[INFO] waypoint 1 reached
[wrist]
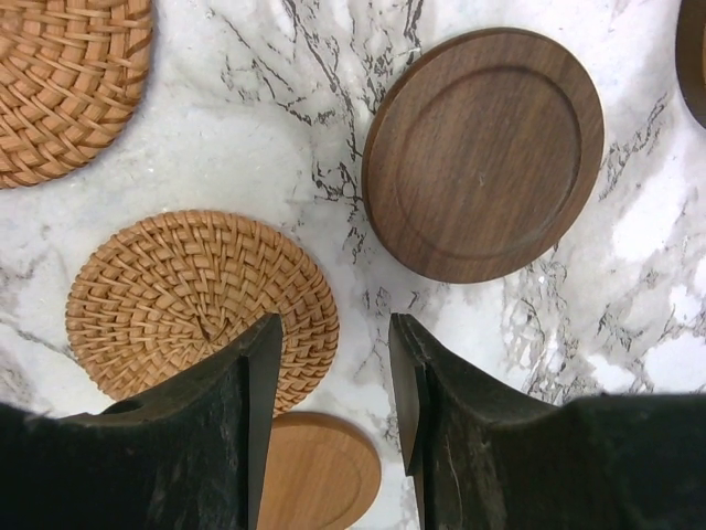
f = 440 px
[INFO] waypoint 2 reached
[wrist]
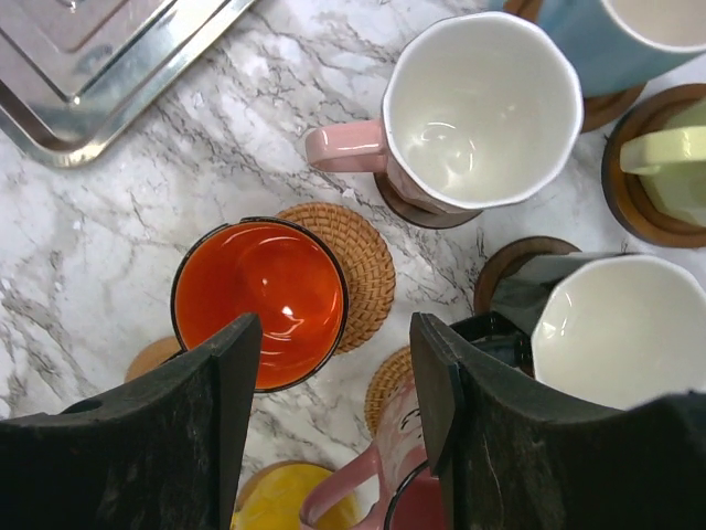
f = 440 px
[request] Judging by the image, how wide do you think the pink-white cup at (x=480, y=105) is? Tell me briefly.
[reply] Close to 7.7cm.
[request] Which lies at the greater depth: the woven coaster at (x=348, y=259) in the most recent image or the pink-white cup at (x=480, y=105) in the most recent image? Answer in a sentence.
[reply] That's the woven coaster.
